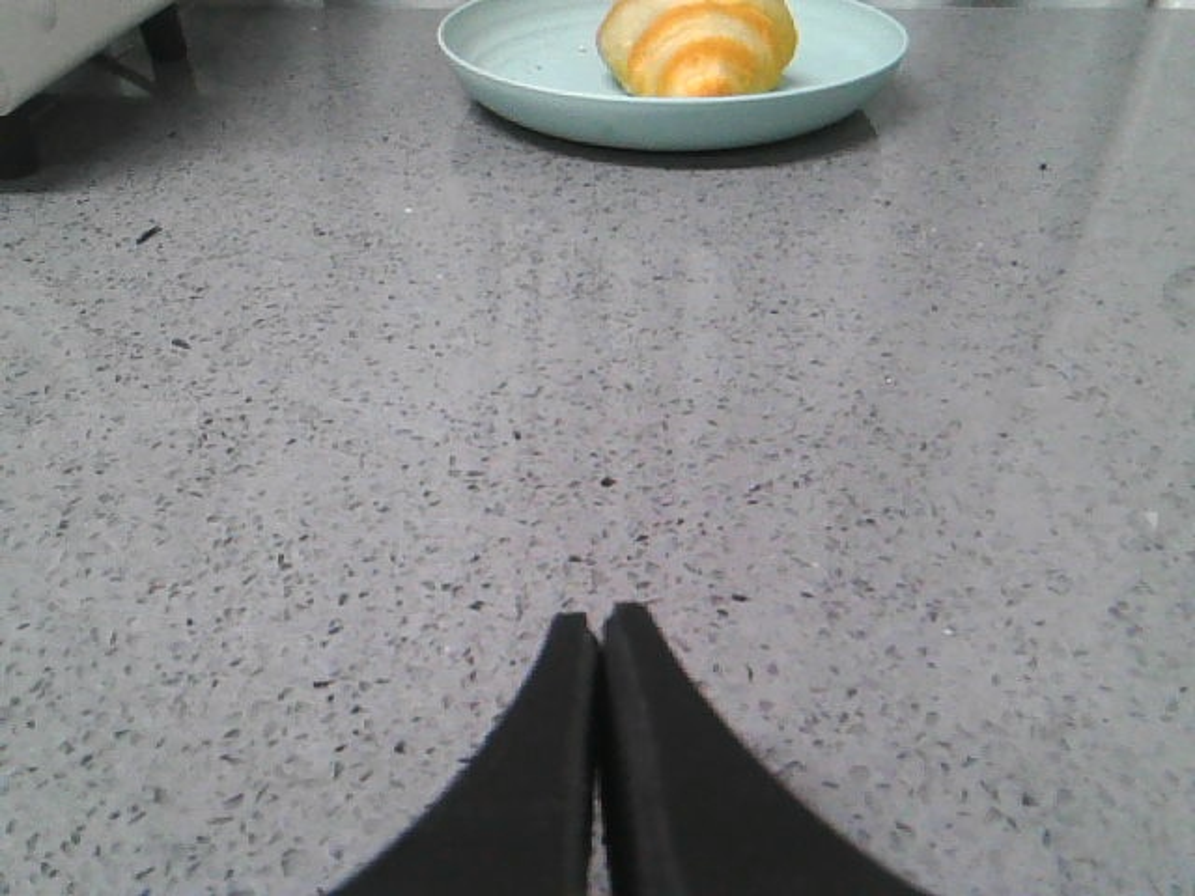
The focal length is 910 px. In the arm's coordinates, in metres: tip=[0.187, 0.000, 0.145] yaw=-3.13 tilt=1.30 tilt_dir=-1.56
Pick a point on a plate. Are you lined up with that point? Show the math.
Plate: at (542, 66)
Going straight down, the gripper lands at: (616, 841)
Offset right in the image ≈ -0.023 m
Offset up in the image ≈ 0.376 m
Image right, in the arm's axes = (cos(yaw), sin(yaw)) = (cos(-3.13), sin(-3.13)) = (-1.000, -0.012)
Image up, in the arm's axes = (-sin(yaw), cos(yaw)) = (0.012, -1.000)
Move = offset right × image right + offset up × image up = -0.023 × (-1.000, -0.012) + 0.376 × (0.012, -1.000) = (0.028, -0.376) m
New position = tip + move = (0.187, 0.000) + (0.028, -0.376) = (0.215, -0.376) m
Length of the move = √(0.028² + (-0.376)²) = 0.377 m
Lined up (within 0.02 m)? 0.377 ≥ 0.02, so no
